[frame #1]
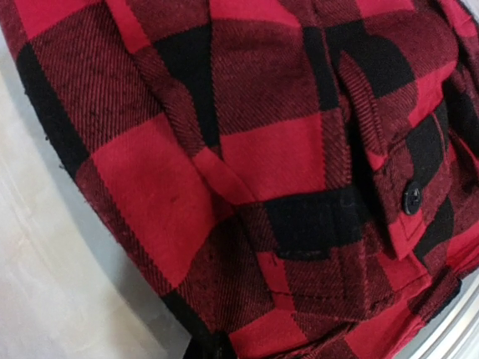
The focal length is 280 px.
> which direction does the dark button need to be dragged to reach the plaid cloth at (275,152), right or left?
left
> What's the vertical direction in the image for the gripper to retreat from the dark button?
down
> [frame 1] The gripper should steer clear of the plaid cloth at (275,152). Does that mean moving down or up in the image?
down
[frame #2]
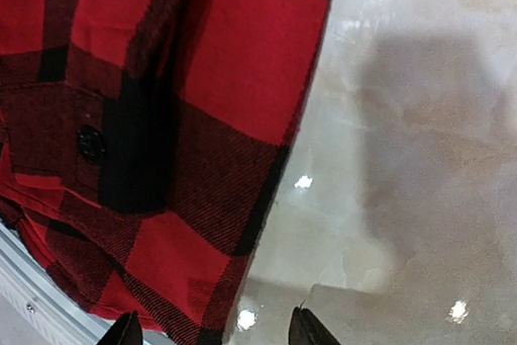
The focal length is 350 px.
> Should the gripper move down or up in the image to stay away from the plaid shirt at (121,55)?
down
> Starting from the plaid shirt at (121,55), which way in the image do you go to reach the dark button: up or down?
down
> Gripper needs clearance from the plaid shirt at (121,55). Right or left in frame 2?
right
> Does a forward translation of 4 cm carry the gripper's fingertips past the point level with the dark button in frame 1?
yes
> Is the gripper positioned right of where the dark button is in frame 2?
yes
